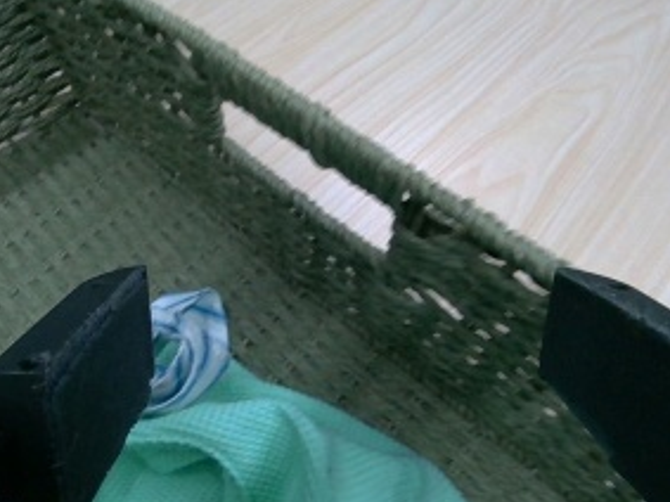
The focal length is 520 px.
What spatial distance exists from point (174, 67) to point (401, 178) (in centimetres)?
10.0

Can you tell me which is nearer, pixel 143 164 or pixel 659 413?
pixel 659 413

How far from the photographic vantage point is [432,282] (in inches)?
6.40

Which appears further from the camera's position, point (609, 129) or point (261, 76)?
point (609, 129)

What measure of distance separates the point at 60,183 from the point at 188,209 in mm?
76

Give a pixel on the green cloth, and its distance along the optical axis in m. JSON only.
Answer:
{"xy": [275, 477], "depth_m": 0.164}

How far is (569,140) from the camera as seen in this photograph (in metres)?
0.312

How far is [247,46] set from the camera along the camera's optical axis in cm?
34.8

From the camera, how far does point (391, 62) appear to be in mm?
344

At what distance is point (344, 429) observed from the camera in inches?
7.84

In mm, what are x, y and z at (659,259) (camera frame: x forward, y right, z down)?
(270, 164, 4)

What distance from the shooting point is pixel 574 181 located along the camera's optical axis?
295mm

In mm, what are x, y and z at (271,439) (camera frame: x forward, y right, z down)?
(163, -21, 61)

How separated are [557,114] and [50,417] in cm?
32.9

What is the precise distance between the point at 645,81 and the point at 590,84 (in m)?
0.036

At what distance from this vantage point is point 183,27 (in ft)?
0.541

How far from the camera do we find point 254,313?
24.1cm

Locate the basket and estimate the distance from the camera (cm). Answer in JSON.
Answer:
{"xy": [323, 131], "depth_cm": 14.7}

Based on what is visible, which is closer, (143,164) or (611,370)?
(611,370)
